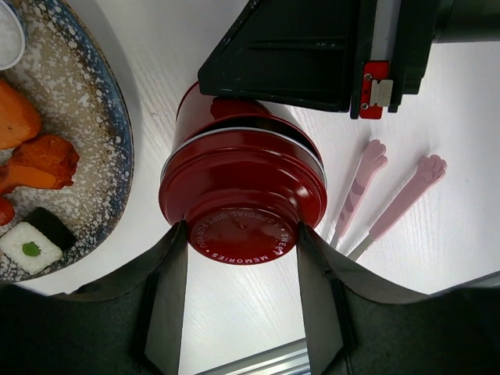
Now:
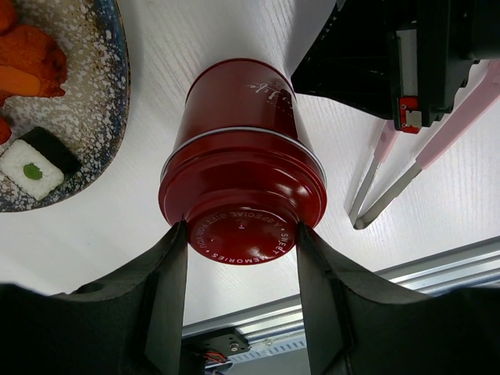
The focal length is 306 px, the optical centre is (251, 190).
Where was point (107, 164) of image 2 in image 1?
[102, 240]
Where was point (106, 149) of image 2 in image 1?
[103, 227]
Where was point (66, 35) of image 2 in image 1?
[79, 137]
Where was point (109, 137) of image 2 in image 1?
[107, 218]
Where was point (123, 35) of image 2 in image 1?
[132, 142]
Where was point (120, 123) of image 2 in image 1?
[119, 207]
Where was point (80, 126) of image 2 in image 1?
[80, 207]
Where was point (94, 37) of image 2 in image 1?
[104, 140]
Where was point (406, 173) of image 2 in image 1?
[362, 243]
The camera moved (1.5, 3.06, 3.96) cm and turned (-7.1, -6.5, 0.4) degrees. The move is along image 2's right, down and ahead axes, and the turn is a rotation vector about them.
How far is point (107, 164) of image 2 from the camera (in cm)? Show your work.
Same point in image 1: (102, 240)
Lens distortion: small
Without the rotation = (102, 240) rotated by (7.1, 6.5, -0.4) degrees = (145, 201)
Shift in x = 145 - 107 = 38 px
Pixels from centre = 145 - 251 = -106 px
Depth = (focal length · move right - pixels from centre · move ahead) / shift = (306 · 1.5 - (-106) · 3.96) / 38 = (459 - (-419.76)) / 38 = 878.76 / 38 = 23.1 cm
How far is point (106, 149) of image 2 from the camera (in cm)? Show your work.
Same point in image 1: (103, 227)
Lens distortion: small
Without the rotation = (103, 227) rotated by (7.1, 6.5, -0.4) degrees = (145, 189)
Shift in y = 189 - 149 = 40 px
Pixels from centre = 189 - 190 = -1 px
Depth = (focal length · move down - pixels from centre · move ahead) / shift = (306 · 3.06 - (-1) · 3.96) / 40 = (936.36 - (-3.96)) / 40 = 940.32 / 40 = 23.5 cm
